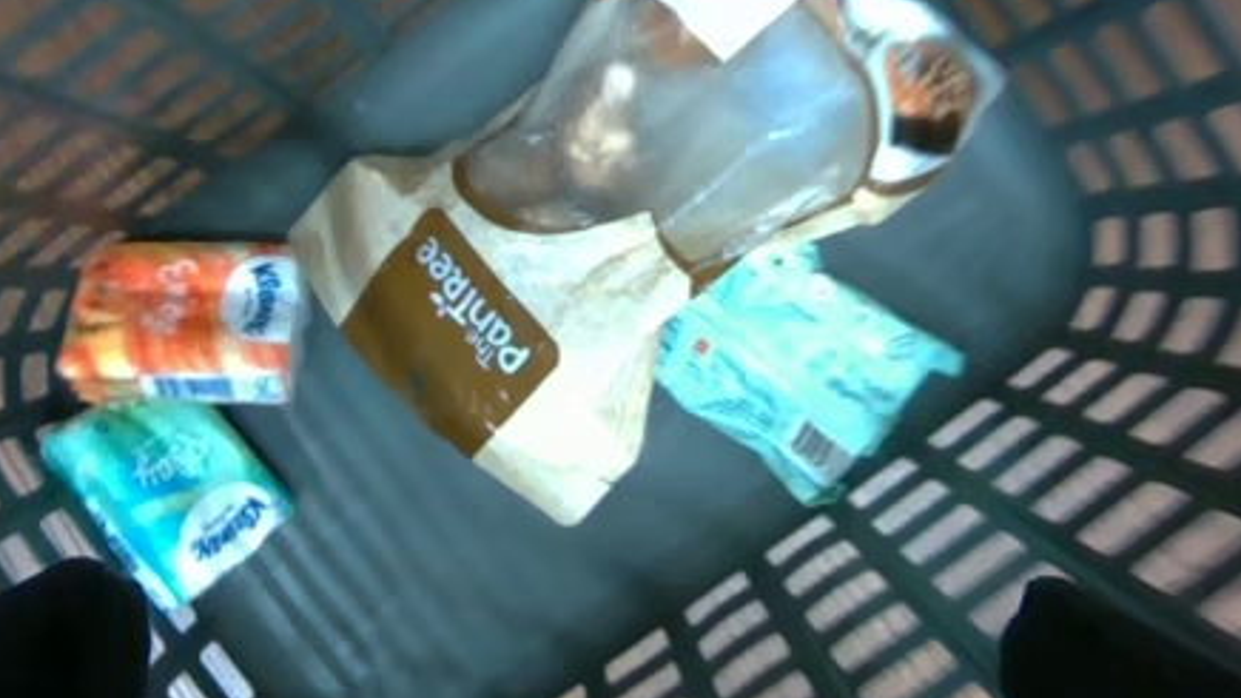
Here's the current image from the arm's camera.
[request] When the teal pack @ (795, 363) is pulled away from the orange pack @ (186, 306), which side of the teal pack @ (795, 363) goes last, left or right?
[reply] left
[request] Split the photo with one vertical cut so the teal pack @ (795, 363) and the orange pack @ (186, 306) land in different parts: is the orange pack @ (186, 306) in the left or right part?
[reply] left
